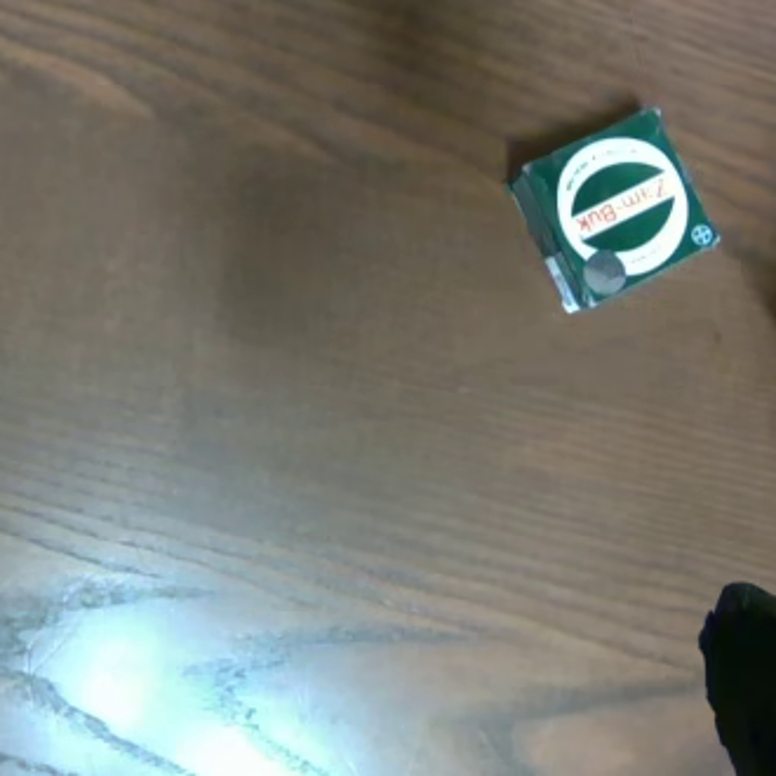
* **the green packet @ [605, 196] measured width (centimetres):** 6.5
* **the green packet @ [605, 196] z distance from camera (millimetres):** 306
